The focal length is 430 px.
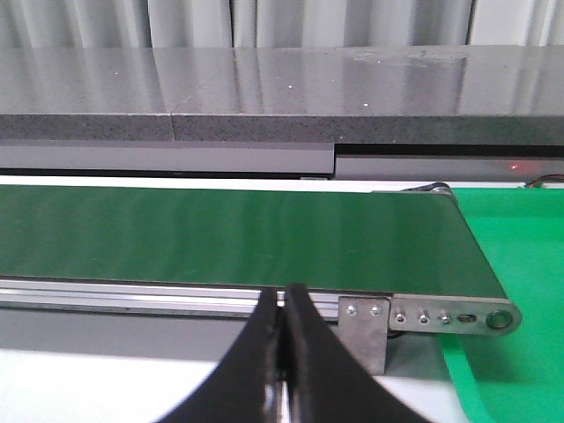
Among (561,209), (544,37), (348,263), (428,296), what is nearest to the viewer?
(428,296)

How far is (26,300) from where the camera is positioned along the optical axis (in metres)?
0.317

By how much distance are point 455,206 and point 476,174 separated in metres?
0.242

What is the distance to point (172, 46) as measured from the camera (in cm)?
121.0

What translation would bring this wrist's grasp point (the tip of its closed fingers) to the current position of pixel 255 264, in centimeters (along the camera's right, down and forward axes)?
(-2.1, 1.5, 20.4)

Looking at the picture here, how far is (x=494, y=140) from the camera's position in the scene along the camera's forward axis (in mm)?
556

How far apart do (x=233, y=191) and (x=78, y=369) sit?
0.198 m

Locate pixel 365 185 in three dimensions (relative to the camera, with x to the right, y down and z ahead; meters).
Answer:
(0.119, -0.022, 0.599)

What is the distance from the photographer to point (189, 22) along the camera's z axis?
1.183 m

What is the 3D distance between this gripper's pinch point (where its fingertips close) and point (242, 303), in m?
0.190

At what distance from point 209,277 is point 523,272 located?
29.9 cm

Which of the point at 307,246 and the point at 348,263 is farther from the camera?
the point at 307,246

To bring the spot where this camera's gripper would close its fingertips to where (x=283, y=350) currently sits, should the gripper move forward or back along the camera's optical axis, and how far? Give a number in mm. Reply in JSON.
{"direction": "back", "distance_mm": 28}

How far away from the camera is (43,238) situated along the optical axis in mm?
359

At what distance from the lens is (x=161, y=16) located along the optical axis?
46.32 inches

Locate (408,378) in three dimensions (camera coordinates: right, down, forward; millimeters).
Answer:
(93, 127, 314)

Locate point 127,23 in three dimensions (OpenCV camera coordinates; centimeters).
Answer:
(-41.2, -48.3, 118.7)

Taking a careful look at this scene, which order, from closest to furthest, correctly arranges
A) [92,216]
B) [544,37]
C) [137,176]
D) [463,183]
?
[92,216]
[463,183]
[137,176]
[544,37]

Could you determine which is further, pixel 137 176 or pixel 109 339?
pixel 137 176

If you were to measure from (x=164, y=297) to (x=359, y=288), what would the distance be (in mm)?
135

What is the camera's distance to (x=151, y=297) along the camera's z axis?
0.306m

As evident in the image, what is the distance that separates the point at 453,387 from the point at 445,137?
34.3 centimetres

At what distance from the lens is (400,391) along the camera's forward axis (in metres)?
0.304

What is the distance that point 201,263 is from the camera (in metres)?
0.322

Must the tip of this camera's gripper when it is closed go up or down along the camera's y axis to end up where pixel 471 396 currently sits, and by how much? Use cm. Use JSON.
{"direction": "down", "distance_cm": 8.7}

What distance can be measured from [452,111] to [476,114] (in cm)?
2.9

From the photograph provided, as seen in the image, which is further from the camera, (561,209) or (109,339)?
(561,209)
